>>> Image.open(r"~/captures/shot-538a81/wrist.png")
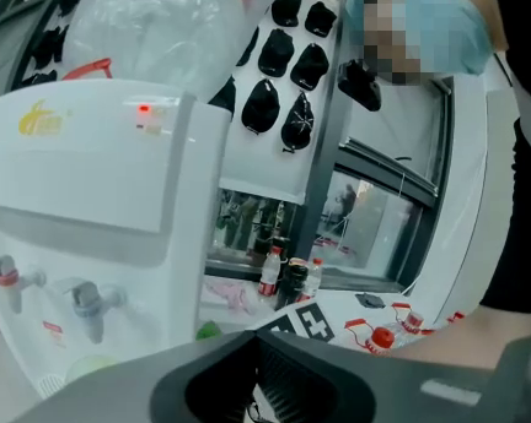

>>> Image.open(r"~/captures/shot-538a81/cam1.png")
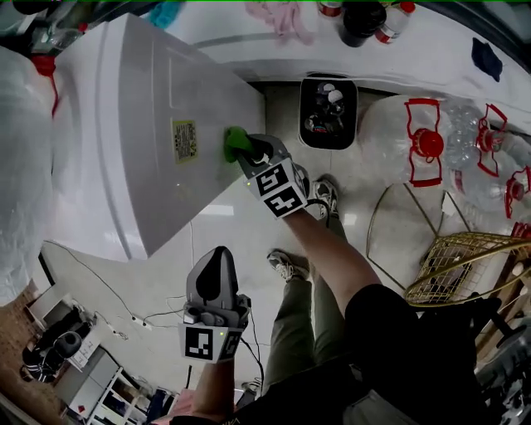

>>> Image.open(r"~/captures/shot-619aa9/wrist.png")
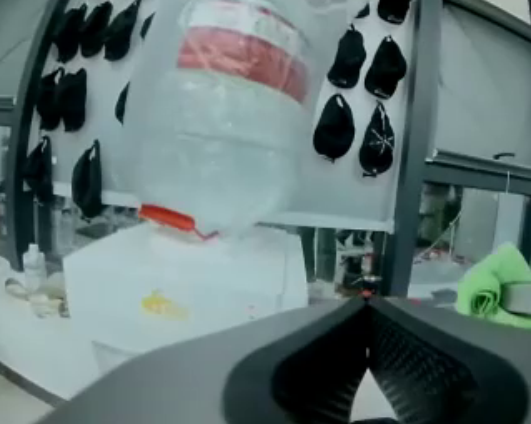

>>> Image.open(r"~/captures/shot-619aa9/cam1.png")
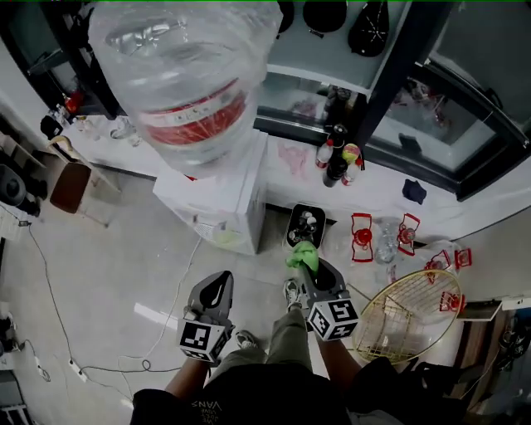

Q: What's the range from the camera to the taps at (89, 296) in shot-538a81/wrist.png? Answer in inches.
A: 3.7 inches
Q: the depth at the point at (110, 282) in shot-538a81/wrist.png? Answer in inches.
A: 5.3 inches
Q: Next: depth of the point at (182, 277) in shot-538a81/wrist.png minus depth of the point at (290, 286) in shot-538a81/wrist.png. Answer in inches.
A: -18.4 inches
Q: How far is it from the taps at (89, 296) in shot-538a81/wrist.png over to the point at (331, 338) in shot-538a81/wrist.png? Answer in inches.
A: 9.7 inches
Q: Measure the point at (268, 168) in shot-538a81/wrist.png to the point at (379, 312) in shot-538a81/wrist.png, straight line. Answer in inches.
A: 34.5 inches
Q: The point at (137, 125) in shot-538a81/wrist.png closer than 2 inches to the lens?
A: No
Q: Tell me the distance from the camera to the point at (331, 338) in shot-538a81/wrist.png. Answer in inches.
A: 7.2 inches
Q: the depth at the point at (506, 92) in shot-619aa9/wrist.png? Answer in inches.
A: 26.6 inches
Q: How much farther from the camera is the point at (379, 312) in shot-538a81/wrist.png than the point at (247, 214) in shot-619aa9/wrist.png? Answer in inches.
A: 16.4 inches
